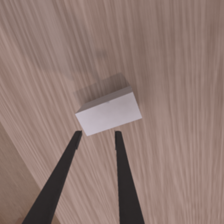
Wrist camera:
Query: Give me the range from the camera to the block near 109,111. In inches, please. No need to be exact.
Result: It's 7 in away.
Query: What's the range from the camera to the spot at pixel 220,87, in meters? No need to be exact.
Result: The depth is 0.20 m.
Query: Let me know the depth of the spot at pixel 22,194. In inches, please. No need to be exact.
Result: Roughly 70 in.
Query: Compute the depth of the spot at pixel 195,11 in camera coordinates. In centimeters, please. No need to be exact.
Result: Close to 17 cm.
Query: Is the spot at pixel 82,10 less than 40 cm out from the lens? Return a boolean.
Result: true
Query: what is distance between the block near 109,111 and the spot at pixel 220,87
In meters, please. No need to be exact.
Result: Roughly 0.17 m.
